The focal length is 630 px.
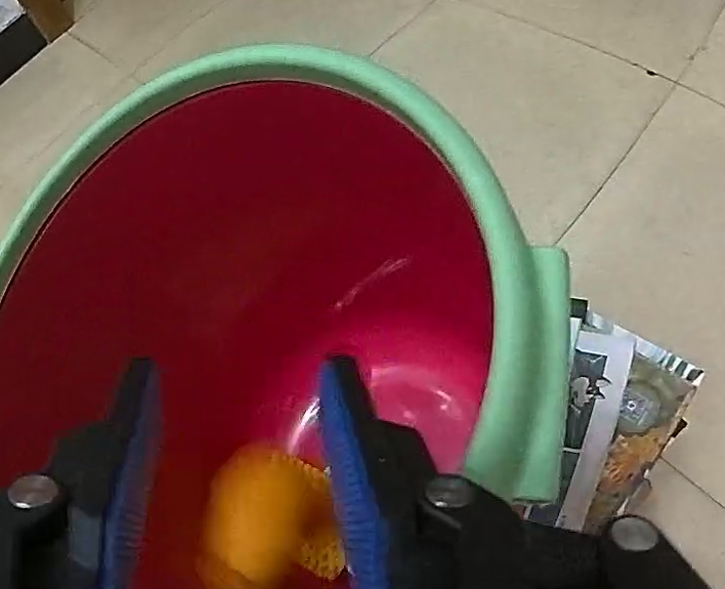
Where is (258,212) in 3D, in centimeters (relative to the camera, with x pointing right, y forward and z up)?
(-5.3, 31.5, 4.2)

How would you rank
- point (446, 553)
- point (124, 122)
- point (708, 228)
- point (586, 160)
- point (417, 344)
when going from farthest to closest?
point (586, 160) → point (708, 228) → point (417, 344) → point (124, 122) → point (446, 553)

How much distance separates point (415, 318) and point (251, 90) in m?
0.19

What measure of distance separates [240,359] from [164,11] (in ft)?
4.34

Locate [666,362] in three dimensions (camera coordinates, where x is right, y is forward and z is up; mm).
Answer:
(204, 384, -49)

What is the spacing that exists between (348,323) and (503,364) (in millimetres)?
252

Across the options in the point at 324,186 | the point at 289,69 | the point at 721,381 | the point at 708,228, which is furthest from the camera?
the point at 708,228

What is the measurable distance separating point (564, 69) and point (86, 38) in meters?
1.24

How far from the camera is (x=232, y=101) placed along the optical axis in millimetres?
253

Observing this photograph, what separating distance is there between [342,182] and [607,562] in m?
0.23

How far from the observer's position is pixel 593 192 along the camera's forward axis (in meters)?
0.80

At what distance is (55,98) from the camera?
52.62 inches

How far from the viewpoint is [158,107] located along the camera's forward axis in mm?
255

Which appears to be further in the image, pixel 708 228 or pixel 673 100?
pixel 673 100

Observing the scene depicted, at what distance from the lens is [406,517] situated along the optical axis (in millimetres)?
84

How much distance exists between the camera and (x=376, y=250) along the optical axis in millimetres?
337

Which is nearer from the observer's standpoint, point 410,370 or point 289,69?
point 289,69

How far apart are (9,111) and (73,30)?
32.7cm

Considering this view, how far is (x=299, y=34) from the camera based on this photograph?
1.17 meters

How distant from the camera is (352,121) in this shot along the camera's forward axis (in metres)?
0.24

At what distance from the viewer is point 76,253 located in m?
0.28

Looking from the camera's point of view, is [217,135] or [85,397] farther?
[85,397]

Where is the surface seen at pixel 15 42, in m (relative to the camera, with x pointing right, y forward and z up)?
(-0.947, 1.445, 0.693)
